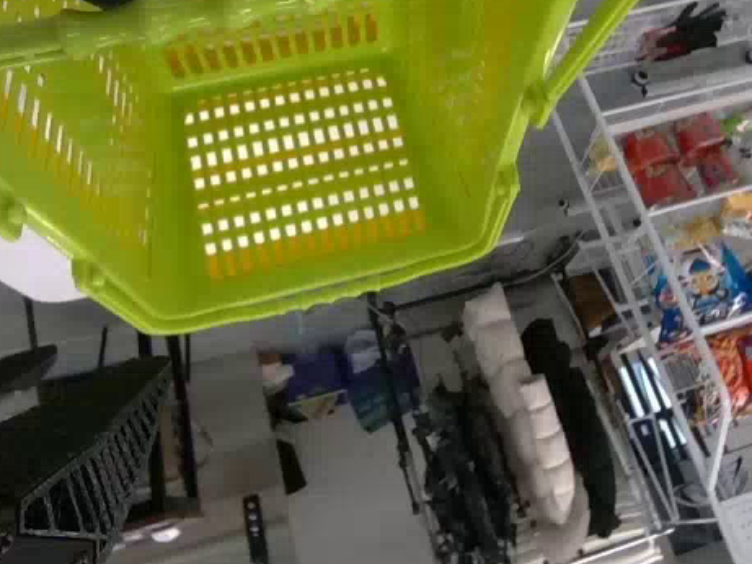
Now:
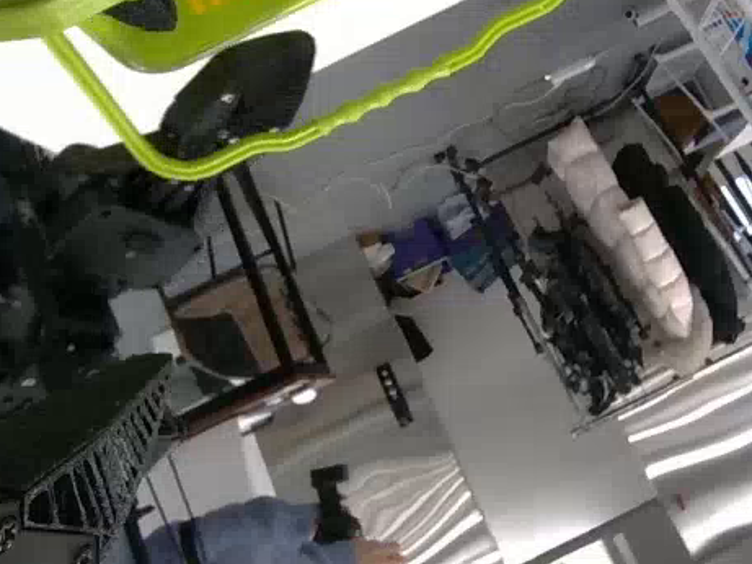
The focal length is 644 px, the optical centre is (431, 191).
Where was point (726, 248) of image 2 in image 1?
[614, 440]
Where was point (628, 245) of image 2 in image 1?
[523, 419]
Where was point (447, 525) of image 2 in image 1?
out of view
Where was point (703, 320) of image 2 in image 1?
[582, 510]
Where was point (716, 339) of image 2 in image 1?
[591, 533]
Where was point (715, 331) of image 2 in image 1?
[591, 525]
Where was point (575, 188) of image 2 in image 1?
[482, 351]
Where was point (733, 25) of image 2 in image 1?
[647, 260]
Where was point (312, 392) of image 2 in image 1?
[176, 530]
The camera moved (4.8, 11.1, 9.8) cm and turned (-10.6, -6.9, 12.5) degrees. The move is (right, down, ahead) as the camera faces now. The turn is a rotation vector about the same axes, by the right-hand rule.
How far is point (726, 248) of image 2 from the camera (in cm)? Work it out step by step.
Same point in image 1: (614, 440)
Lens distortion: small
Corrected for the turn = (614, 440) rotated by (10.6, 6.9, -12.5) degrees = (727, 267)
Parallax in y = 267 - 248 = 19 px
Pixels from centre = 267 - 191 = 76 px
Depth = (focal length * move down - pixels from centre * move ahead) / parallax = (644 * 11.1 - 76 * 9.8) / 19 = (7148.4 - 744.8) / 19 = 6403.6 / 19 = 337.0 cm
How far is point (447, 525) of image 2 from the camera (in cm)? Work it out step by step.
Same point in image 1: out of view, so can't triangulate
Depth by eye ~ 349.7 cm
